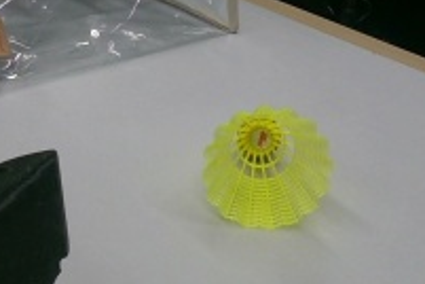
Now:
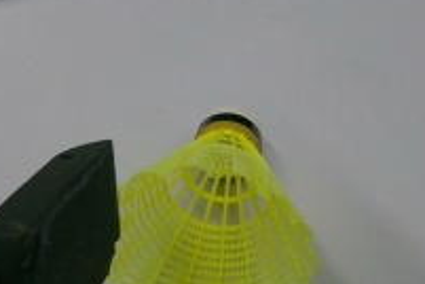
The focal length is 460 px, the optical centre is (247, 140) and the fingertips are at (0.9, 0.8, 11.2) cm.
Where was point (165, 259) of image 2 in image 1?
[234, 195]
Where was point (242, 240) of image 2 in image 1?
[277, 184]
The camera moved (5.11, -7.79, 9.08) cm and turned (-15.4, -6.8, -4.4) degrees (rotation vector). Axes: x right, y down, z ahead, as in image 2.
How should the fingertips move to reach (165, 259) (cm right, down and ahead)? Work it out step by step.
Match in image 1: (234, 195)
Lens distortion: small
Corrected for the turn = (234, 195) rotated by (15.4, 6.8, 4.4) degrees = (290, 71)
Shift in y = 71 - 259 = -188 px
Pixels from centre = 71 - 140 = -69 px
Depth = (focal length × move down - pixels from centre × move ahead) / shift = (460 × (-7.79) - (-69) × 9.08) / (-188) = (-3583.4 - (-626.52)) / (-188) = -2956.88 / (-188) = 15.7 cm
Right of the camera = (x - centre x) × depth / focal length = (165 - 247) × 15.7 / 460 = -2.8 cm
Down from the camera = (y - centre y) × depth / focal length = (259 - 140) × 15.7 / 460 = 4.1 cm
From the fingertips = (right, down, depth) - fingertips = (-2.8, 4.1, 15.7) - (0.9, 0.8, 11.2) = (-3.7, 3.3, 4.5) cm
Between the fingers? no
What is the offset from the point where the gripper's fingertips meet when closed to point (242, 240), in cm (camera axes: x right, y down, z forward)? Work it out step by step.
Match in image 1: (277, 184)
Lens distortion: small
Corrected for the turn = (277, 184) rotated by (15.4, 6.8, 4.4) degrees = (335, 64)
Shift in y = 64 - 240 = -176 px
Pixels from centre = 64 - 140 = -76 px
Depth = (focal length × move down - pixels from centre × move ahead) / shift = (460 × (-7.79) - (-76) × 9.08) / (-176) = (-3583.4 - (-690.08)) / (-176) = -2893.32 / (-176) = 16.4 cm
Right of the camera = (x - centre x) × depth / focal length = (242 - 247) × 16.4 / 460 = -0.2 cm
Down from the camera = (y - centre y) × depth / focal length = (240 - 140) × 16.4 / 460 = 3.6 cm
From the fingertips = (right, down, depth) - fingertips = (-0.2, 3.6, 16.4) - (0.9, 0.8, 11.2) = (-1.1, 2.8, 5.2) cm
Between the fingers? no
